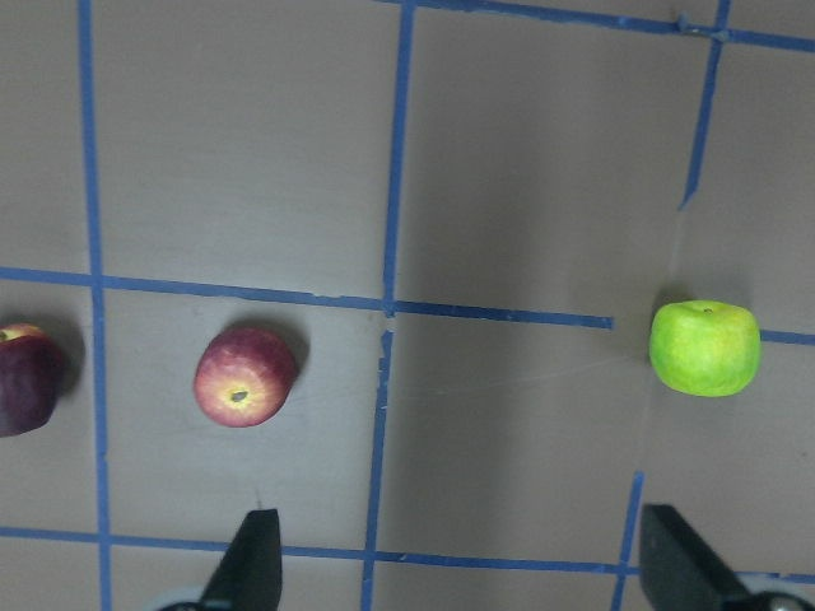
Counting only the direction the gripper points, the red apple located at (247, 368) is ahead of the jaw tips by 11.0 inches.
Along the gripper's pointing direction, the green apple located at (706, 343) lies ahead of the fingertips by 11.3 inches.
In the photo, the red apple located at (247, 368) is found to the left of the gripper.
